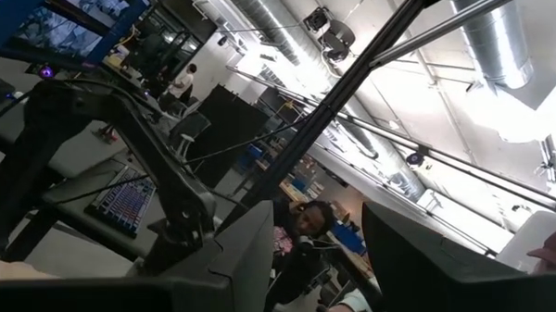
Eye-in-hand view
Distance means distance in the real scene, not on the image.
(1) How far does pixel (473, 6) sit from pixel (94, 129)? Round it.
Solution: roughly 4 ft
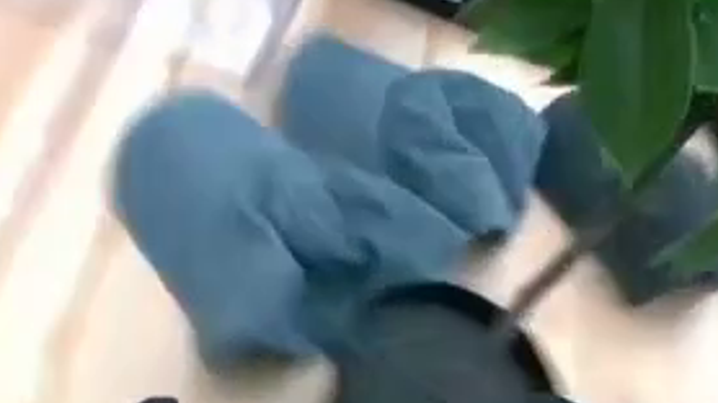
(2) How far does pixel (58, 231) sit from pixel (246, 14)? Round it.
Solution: roughly 1 ft
